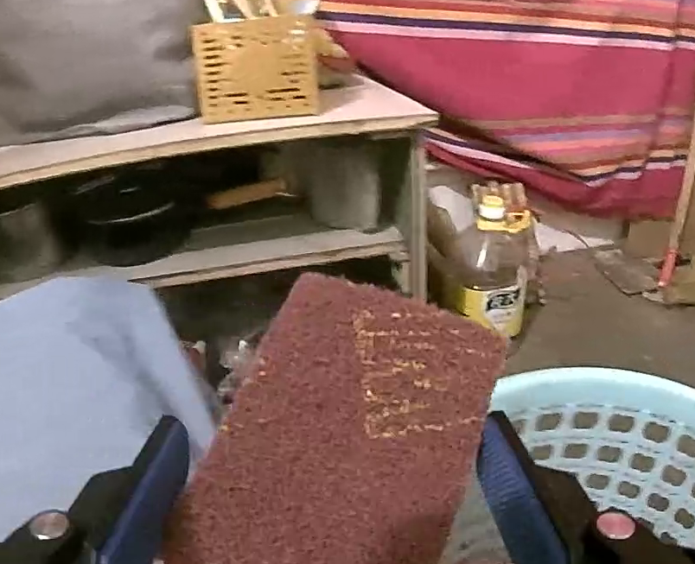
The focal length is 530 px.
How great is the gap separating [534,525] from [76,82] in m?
0.746

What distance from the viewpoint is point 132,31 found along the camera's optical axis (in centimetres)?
59.7

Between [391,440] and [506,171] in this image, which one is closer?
[391,440]

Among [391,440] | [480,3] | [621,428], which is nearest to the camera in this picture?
[391,440]

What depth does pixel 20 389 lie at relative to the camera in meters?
0.301

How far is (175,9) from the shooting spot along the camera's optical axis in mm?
603

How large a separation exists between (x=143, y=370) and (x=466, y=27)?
0.900 meters

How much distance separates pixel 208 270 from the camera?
0.740m

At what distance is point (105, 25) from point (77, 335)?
45.7 centimetres

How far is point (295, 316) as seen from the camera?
0.422ft

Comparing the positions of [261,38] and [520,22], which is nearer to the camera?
[261,38]

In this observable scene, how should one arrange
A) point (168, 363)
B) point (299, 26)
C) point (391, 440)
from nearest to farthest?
point (391, 440) < point (168, 363) < point (299, 26)

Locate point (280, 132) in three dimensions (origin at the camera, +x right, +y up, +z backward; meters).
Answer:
(-0.079, 0.177, -0.612)

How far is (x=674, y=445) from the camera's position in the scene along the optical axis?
260mm

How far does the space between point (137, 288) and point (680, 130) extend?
140.6cm

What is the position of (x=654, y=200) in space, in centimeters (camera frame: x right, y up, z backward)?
(85.9, 22.5, -130.0)

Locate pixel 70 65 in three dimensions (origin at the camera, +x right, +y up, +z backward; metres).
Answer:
(-0.373, 0.295, -0.609)

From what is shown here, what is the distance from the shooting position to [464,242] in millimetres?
1024

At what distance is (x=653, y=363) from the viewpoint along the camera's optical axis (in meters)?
1.026

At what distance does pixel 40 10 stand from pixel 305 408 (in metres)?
0.717

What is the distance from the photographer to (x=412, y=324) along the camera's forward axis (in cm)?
12.8

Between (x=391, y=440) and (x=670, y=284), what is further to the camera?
(x=670, y=284)

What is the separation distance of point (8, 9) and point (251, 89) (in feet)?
1.244
